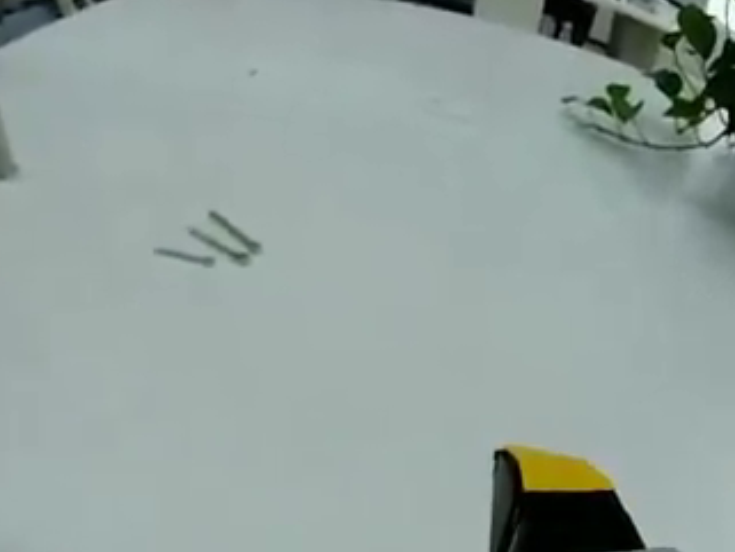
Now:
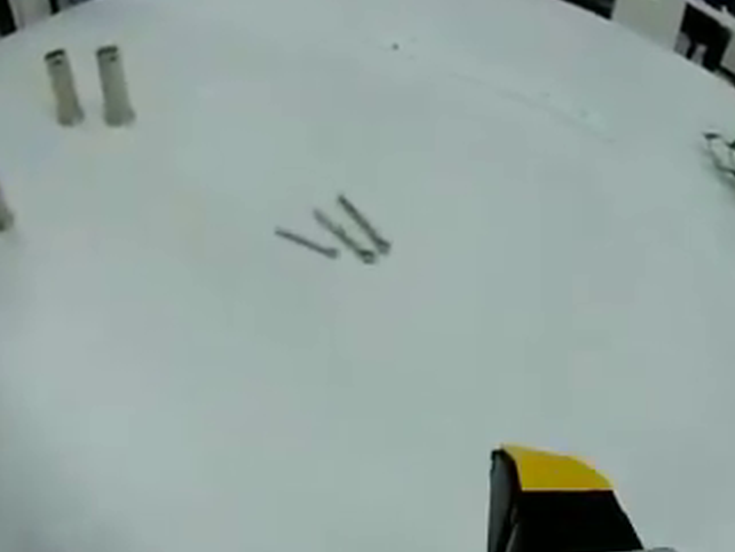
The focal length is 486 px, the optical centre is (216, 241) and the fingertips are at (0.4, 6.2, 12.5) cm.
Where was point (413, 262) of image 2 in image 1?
[289, 262]
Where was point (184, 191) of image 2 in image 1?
[71, 229]
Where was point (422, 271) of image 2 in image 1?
[301, 270]
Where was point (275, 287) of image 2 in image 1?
[163, 299]
